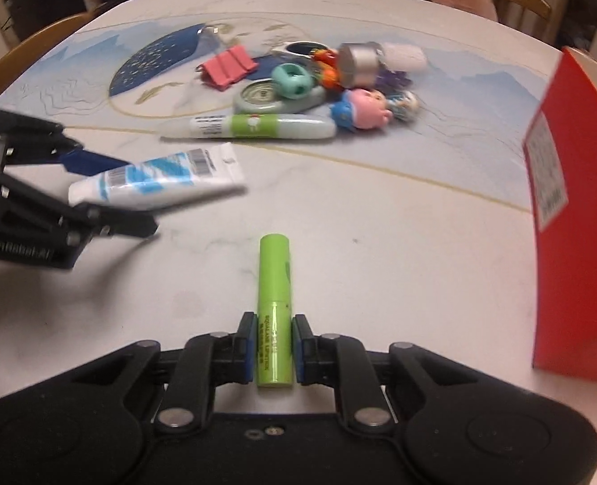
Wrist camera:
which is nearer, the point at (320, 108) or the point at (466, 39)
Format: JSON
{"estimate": "point at (320, 108)"}
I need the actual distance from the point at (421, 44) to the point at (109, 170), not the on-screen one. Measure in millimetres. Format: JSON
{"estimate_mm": 382}
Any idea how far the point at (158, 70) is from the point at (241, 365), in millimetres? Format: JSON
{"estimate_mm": 368}
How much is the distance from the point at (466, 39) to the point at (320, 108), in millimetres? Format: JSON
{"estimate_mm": 300}
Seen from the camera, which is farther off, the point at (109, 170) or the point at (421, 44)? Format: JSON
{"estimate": "point at (421, 44)"}
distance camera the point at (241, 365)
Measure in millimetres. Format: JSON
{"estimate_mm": 95}
